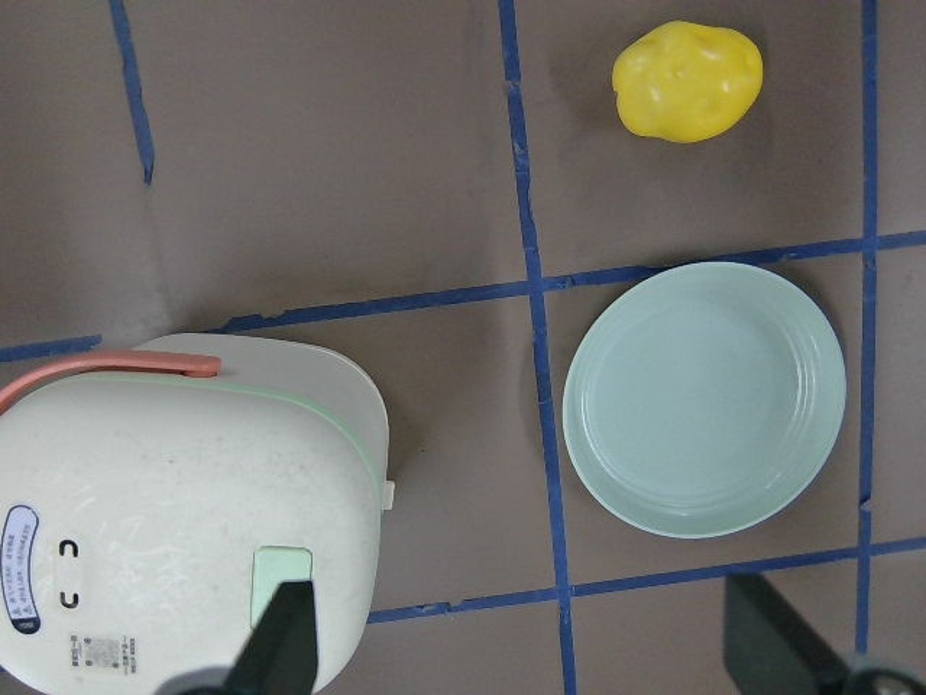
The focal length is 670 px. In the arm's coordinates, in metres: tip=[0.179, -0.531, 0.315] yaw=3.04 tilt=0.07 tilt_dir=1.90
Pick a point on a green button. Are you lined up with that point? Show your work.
Green button: at (278, 565)
Spot straight below the gripper: (470, 359)
Gap right in the image ≈ -0.094 m
Gap up in the image ≈ -0.060 m
Image right, in the arm's axes = (cos(yaw), sin(yaw)) = (cos(3.04), sin(3.04)) = (-0.995, 0.101)
Image up, in the arm's axes = (-sin(yaw), cos(yaw)) = (-0.101, -0.995)
Move = gap right · image right + gap up · image up = -0.094 · (-0.995, 0.101) + (-0.060) · (-0.101, -0.995) = (0.100, 0.050) m
Target = tip + move = (0.179, -0.531) + (0.100, 0.050) = (0.279, -0.481) m
Length of the move = √(0.100² + 0.050²) = 0.112 m
Lined up (within 0.02 m)? 0.112 ≥ 0.02, so no
